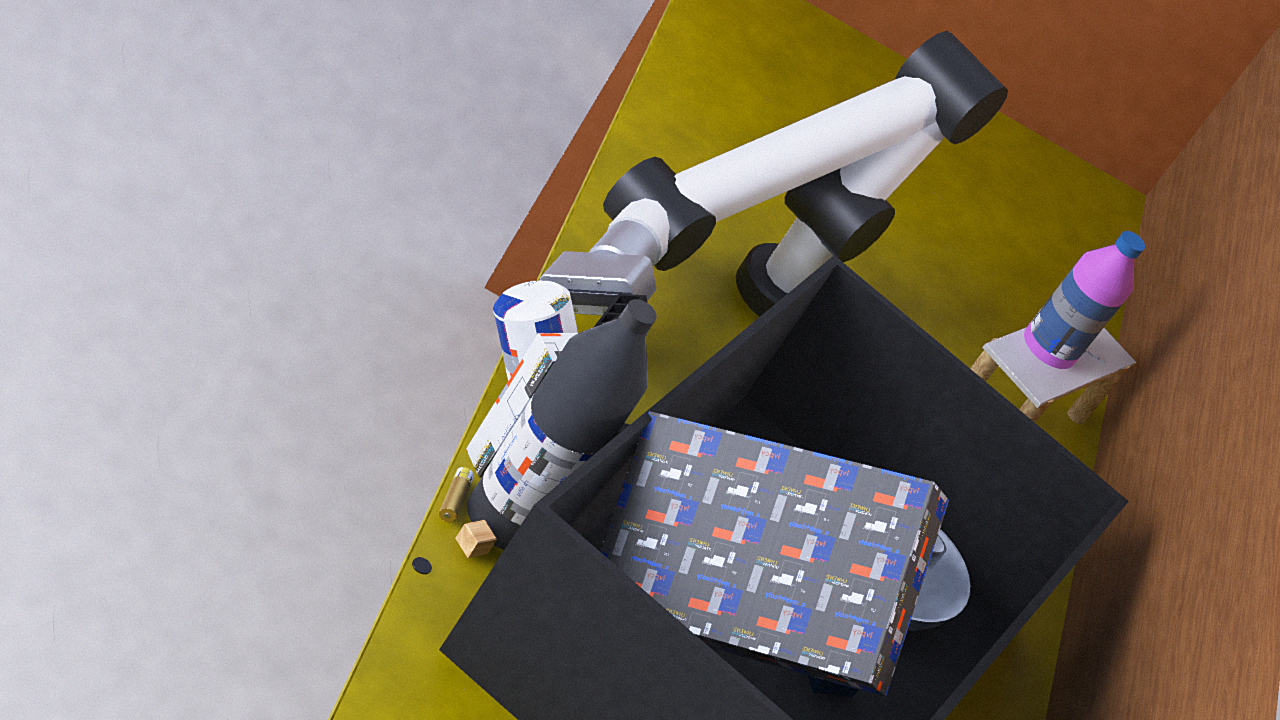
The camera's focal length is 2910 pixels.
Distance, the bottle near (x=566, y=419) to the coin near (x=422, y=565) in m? ~0.21 m
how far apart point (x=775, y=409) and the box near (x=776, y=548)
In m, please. ~0.52 m
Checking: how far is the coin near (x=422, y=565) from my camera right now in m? ~2.81 m
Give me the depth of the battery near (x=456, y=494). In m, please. ~2.87 m
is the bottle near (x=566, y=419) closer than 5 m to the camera yes
